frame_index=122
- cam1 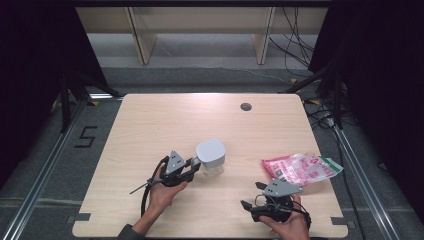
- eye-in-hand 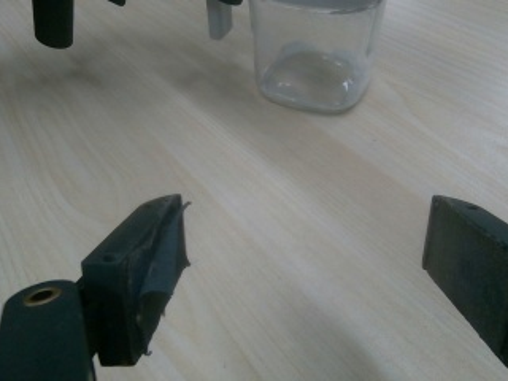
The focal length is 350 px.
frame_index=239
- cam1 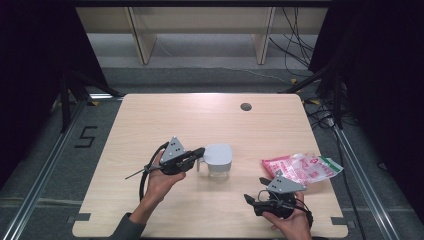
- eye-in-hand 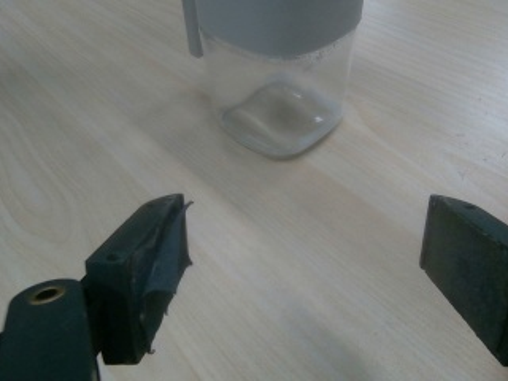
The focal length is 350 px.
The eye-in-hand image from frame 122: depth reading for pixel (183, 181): 196 millimeters
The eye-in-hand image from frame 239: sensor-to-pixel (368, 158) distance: 206 millimeters
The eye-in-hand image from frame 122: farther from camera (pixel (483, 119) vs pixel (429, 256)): Pixel (483, 119)
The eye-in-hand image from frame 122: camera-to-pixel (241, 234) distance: 171 millimeters
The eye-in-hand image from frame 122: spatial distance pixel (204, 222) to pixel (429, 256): 109 millimeters
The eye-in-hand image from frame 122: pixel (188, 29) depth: 303 millimeters
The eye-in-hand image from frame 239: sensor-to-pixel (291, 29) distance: 146 millimeters
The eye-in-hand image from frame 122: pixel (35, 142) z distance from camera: 226 millimeters
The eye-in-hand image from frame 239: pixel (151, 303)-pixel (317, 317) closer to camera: Pixel (151, 303)
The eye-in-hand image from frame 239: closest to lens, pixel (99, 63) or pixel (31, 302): Pixel (31, 302)
